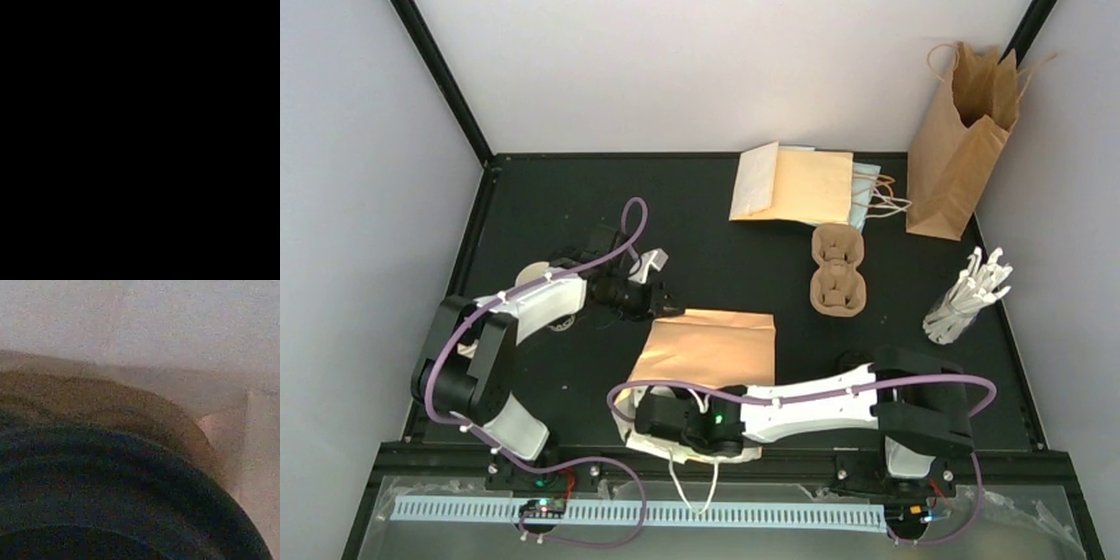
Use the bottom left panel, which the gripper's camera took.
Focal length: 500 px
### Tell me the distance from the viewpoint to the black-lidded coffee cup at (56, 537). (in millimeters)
77 mm

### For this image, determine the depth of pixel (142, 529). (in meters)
0.080 m

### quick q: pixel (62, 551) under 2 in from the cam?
Nope

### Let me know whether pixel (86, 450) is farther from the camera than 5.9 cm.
Yep

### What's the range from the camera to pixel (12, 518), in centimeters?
7.5 cm

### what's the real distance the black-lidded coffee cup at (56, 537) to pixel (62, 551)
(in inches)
0.1 in

